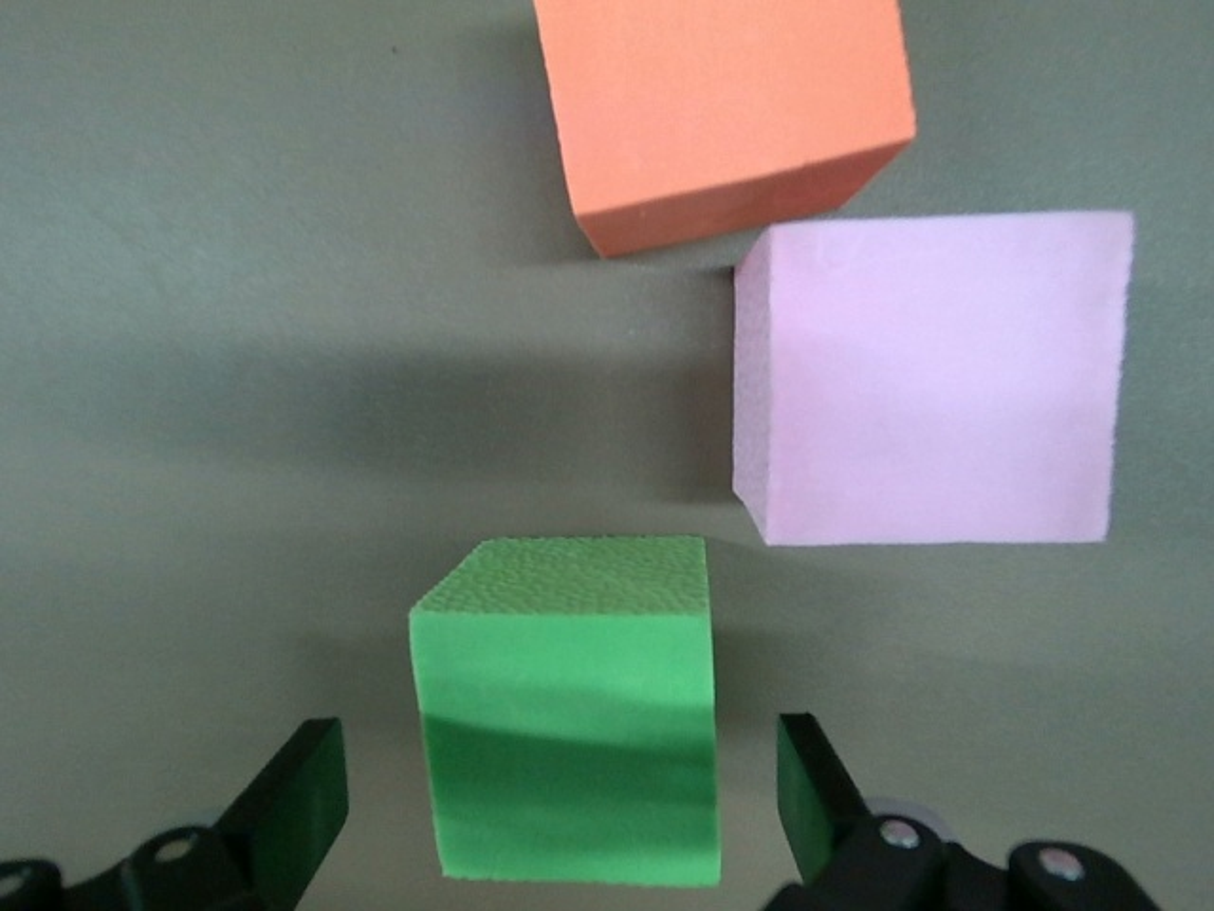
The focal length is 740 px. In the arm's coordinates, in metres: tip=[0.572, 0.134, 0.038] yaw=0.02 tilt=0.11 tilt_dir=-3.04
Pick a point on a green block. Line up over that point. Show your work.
Green block: at (570, 733)
Where the gripper would land: (563, 725)
Gap right in the image ≈ 0.005 m
Gap up in the image ≈ 0.010 m
Image right, in the arm's axes = (cos(yaw), sin(yaw)) = (cos(0.02), sin(0.02)) = (1.000, 0.020)
Image up, in the arm's axes = (-sin(yaw), cos(yaw)) = (-0.020, 1.000)
Move = gap right × image right + gap up × image up = 0.005 × (1.000, 0.020) + 0.010 × (-0.020, 1.000) = (0.005, 0.010) m
Target = tip + move = (0.572, 0.134) + (0.005, 0.010) = (0.577, 0.144) m
Length of the move = √(0.005² + 0.010²) = 0.011 m
Lined up before moving (within 0.02 m)? 0.011 < 0.02, so yes
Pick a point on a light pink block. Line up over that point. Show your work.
Light pink block: at (930, 380)
Where the gripper would land: (563, 725)
Gap right in the image ≈ 0.072 m
Gap up in the image ≈ 0.076 m
Image right, in the arm's axes = (cos(yaw), sin(yaw)) = (cos(0.02), sin(0.02)) = (1.000, 0.020)
Image up, in the arm's axes = (-sin(yaw), cos(yaw)) = (-0.020, 1.000)
Move = gap right × image right + gap up × image up = 0.072 × (1.000, 0.020) + 0.076 × (-0.020, 1.000) = (0.070, 0.077) m
Target = tip + move = (0.572, 0.134) + (0.070, 0.077) = (0.642, 0.211) m
Length of the move = √(0.070² + 0.077²) = 0.104 m
Lined up before moving (within 0.02 m)? 0.104 ≥ 0.02, so no
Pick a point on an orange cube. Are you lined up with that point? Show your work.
Orange cube: at (719, 107)
Where the gripper would land: (563, 725)
Gap right in the image ≈ 0.033 m
Gap up in the image ≈ 0.124 m
Image right, in the arm's axes = (cos(yaw), sin(yaw)) = (cos(0.02), sin(0.02)) = (1.000, 0.020)
Image up, in the arm's axes = (-sin(yaw), cos(yaw)) = (-0.020, 1.000)
Move = gap right × image right + gap up × image up = 0.033 × (1.000, 0.020) + 0.124 × (-0.020, 1.000) = (0.031, 0.125) m
Target = tip + move = (0.572, 0.134) + (0.031, 0.125) = (0.603, 0.259) m
Length of the move = √(0.031² + 0.125²) = 0.129 m
Lined up (within 0.02 m)? 0.129 ≥ 0.02, so no
